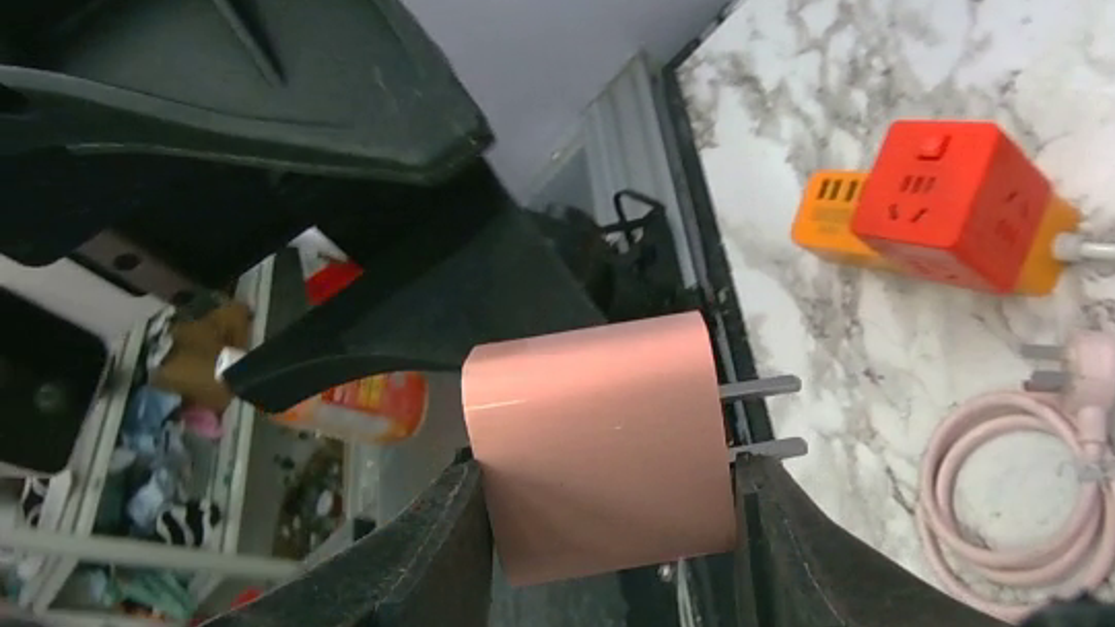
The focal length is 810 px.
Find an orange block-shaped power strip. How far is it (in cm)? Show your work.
Position in the image: (955, 199)
Edge pixels: (875, 168), (1036, 232)
Span in pixels = √((1036 - 875)² + (232 - 168)²) = 173 px
Physical span ≈ 7.9 cm
Depth = focal length · physical span / span in pixels = 810 · 7.9 / 173 = 37.0 cm
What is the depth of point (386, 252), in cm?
23.5
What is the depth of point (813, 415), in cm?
48.8
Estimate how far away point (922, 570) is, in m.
0.407
